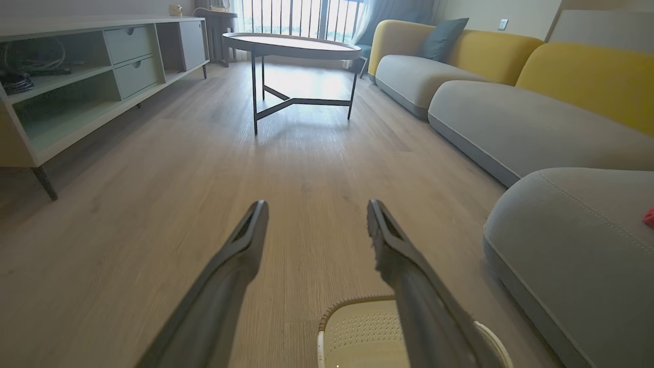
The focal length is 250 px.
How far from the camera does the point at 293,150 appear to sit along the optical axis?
1.28 meters

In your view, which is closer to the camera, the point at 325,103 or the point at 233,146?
the point at 233,146

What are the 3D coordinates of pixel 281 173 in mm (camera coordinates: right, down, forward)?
(-190, -15, 1097)

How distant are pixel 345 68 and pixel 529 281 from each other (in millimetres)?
3283

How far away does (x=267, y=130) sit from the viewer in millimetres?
1463

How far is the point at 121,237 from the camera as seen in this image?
72.8cm

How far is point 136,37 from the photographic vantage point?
1196 millimetres

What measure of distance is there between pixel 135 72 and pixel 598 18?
2.65m

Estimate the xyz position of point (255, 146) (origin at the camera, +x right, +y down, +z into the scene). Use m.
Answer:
(-0.354, -0.150, 1.273)

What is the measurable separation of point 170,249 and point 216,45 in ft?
9.29

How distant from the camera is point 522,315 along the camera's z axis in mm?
621

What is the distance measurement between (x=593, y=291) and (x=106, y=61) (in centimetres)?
169.5

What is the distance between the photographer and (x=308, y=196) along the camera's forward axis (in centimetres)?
97.5

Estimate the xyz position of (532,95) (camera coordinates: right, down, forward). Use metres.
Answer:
(1.090, -0.422, 1.271)

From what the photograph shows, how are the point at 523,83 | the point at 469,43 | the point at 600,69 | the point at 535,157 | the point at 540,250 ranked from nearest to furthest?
the point at 540,250 < the point at 535,157 < the point at 600,69 < the point at 523,83 < the point at 469,43

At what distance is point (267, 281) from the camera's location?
2.138 ft

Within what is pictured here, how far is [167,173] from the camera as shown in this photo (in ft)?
3.33

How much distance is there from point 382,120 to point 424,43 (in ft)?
4.41

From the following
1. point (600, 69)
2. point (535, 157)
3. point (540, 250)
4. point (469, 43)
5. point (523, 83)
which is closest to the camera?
point (540, 250)

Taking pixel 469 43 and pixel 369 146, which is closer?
pixel 369 146

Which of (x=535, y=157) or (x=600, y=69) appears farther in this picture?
(x=600, y=69)

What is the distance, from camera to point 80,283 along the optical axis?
23.46 inches

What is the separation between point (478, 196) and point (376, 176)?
0.45m
